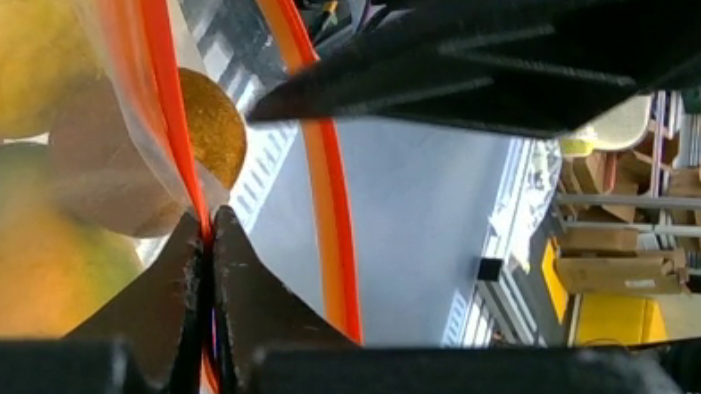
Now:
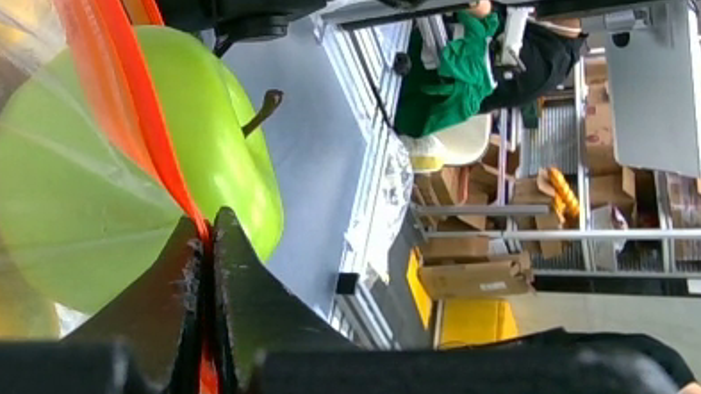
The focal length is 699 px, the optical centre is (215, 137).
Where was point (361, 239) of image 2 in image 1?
[505, 224]
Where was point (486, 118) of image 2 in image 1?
[646, 101]
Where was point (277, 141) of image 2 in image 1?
hidden
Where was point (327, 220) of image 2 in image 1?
[471, 200]
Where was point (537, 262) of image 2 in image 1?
[694, 261]
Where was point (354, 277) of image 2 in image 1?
[497, 263]
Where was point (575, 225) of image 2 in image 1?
out of view
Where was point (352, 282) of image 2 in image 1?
[495, 268]
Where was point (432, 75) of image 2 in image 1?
hidden
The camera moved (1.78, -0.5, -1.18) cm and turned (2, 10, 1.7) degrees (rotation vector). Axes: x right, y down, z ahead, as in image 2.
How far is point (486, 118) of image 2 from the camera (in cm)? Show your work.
In image 1: (646, 101)
Lens distortion: small
Without the rotation = (646, 101) rotated by (-2, -10, -1.7) degrees = (491, 118)
Shift in x = 491 - 486 = 5 px, too small to triangulate
Depth by eye ≈ 183.2 cm
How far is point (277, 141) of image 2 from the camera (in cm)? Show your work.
In image 1: hidden, so can't triangulate
Depth by eye ≈ 74.1 cm
